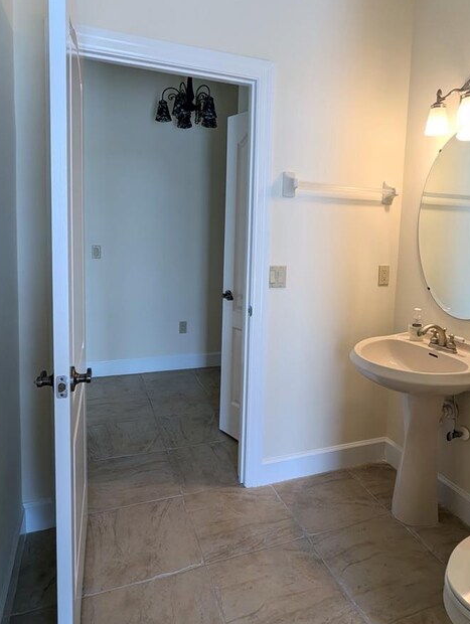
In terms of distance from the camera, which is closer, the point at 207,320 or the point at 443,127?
the point at 443,127

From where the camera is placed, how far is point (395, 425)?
8.47 feet

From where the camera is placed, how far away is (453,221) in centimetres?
204

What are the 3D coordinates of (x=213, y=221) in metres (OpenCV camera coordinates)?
(-0.19, -0.84, 4.00)

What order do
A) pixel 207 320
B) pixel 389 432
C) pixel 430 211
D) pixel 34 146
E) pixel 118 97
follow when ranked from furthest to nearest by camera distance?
pixel 207 320 > pixel 118 97 > pixel 389 432 > pixel 430 211 > pixel 34 146

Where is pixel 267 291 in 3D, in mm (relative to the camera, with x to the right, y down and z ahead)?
(163, -108, 2186)

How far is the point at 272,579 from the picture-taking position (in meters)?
1.82

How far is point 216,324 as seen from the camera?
4.21 m

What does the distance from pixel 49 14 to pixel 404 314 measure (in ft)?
6.94

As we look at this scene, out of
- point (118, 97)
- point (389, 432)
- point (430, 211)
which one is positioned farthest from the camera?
point (118, 97)

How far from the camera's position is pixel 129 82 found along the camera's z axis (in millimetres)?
3473

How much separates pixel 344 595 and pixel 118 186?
315 centimetres

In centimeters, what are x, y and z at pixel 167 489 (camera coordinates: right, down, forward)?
(-34, 90, 238)

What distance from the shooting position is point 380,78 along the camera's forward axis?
2180mm

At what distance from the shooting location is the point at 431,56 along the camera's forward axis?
6.81 feet

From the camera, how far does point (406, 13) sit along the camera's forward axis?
215cm

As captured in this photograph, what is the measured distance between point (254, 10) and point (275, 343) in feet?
5.20

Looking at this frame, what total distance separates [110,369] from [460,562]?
314 centimetres

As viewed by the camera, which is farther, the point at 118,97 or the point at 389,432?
the point at 118,97

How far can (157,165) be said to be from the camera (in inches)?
146

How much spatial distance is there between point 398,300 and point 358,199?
0.63 m

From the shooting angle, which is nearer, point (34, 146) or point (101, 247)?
point (34, 146)

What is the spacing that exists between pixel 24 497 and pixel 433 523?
1.85 meters
